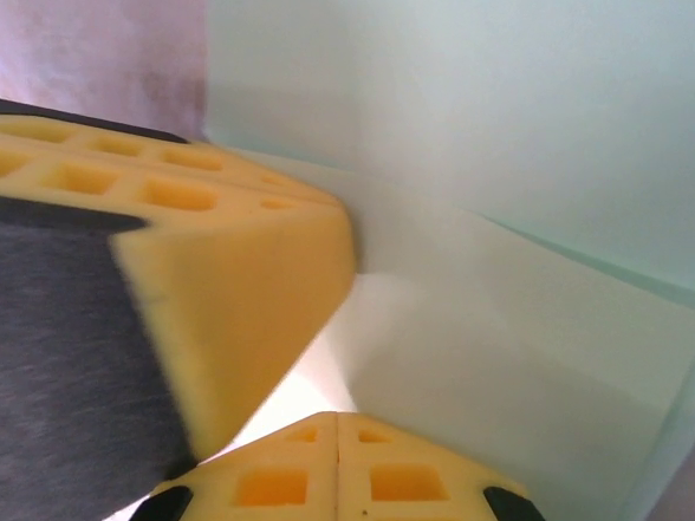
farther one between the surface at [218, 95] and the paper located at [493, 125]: the surface at [218, 95]
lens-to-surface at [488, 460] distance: 0.077 m
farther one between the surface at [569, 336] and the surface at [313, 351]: the surface at [313, 351]
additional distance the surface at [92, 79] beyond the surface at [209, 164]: 0.037 m
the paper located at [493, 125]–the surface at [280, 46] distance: 0.039 m
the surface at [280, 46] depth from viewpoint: 0.078 m
